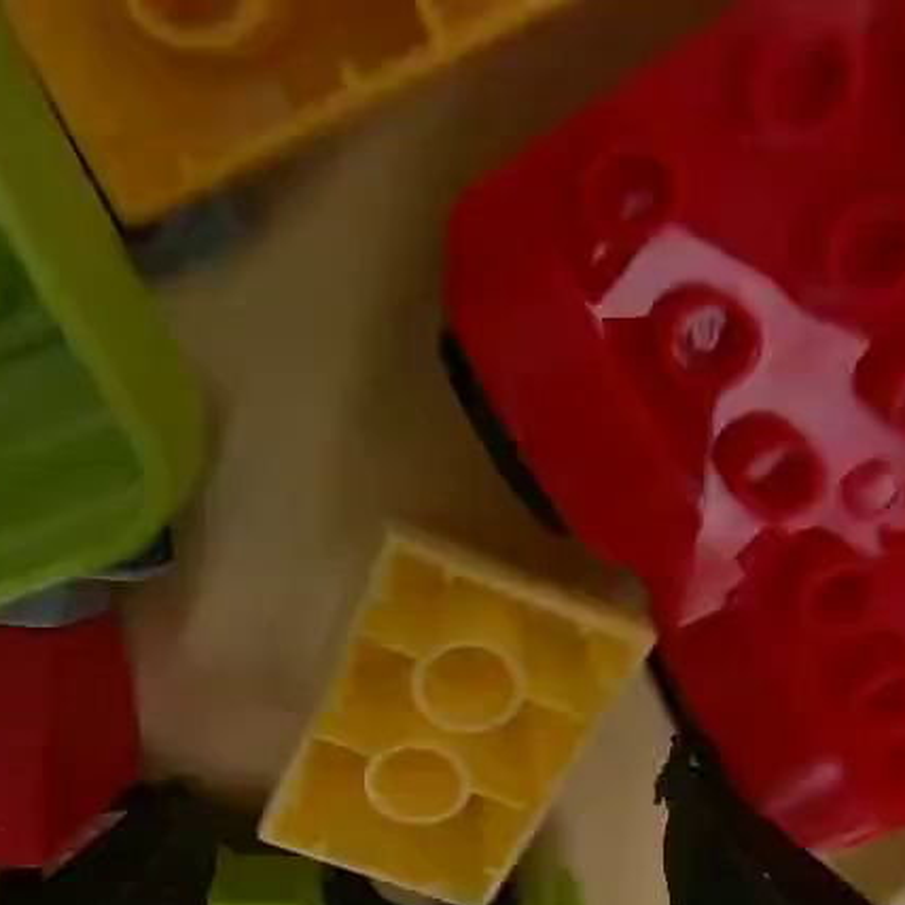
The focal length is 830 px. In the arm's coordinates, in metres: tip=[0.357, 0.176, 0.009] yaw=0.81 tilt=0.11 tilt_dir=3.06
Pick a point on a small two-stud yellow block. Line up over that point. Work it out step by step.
Small two-stud yellow block: pixel (448, 723)
Spot straight below the gripper: (438, 813)
Offset right in the image: about 0.001 m
Offset up in the image: about 0.015 m
Image right, in the arm's axes = (cos(yaw), sin(yaw)) = (cos(0.81), sin(0.81)) = (0.689, 0.724)
Image up, in the arm's axes = (-sin(yaw), cos(yaw)) = (-0.724, 0.689)
Move = offset right * image right + offset up * image up = 0.001 * (0.689, 0.724) + 0.015 * (-0.724, 0.689) = (-0.010, 0.011) m
Goal = tip + move = (0.357, 0.176) + (-0.010, 0.011) = (0.347, 0.187) m
Length of the move = sqrt((-0.010)^2 + 0.011^2) = 0.015 m
Already lined up (within 0.02 m)? 0.015 < 0.02, so yes
